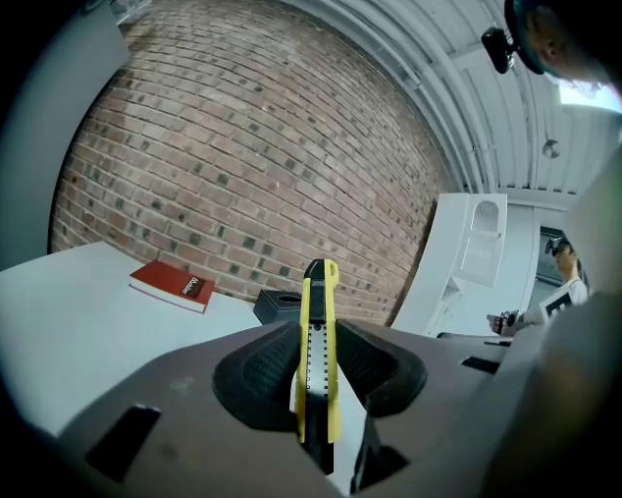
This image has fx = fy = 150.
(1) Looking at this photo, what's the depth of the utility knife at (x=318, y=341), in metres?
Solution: Its depth is about 0.098 m.
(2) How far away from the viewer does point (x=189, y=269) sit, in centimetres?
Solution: 45.4 cm.
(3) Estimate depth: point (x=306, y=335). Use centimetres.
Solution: Estimated at 10.0 cm.
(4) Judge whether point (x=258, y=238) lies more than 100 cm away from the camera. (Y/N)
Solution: N
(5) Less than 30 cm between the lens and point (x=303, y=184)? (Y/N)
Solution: N
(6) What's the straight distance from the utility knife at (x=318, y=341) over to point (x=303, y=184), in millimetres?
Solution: ~574 mm
